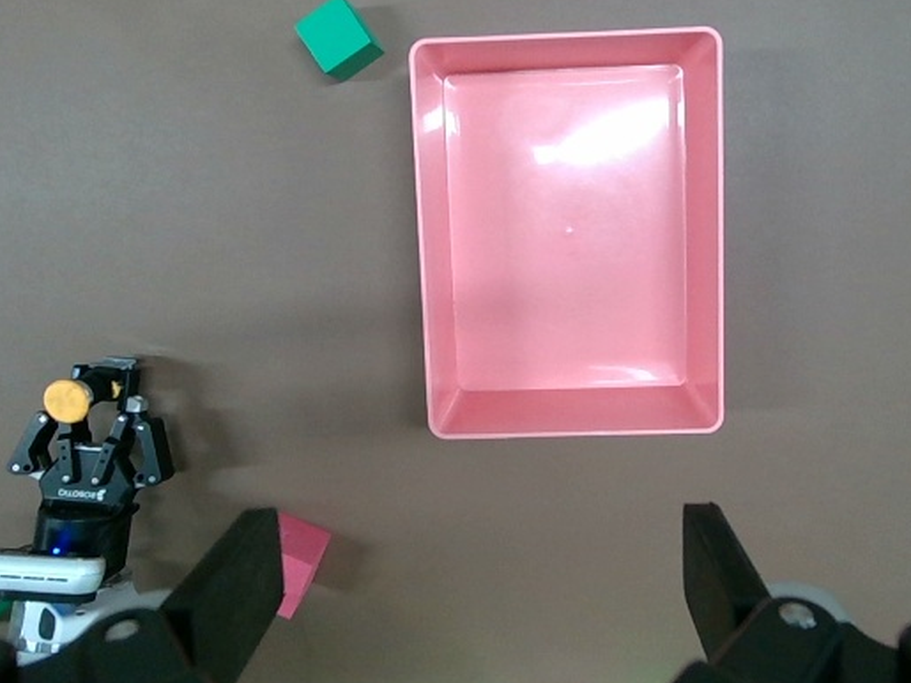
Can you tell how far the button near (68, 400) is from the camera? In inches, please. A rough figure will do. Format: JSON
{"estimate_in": 22}
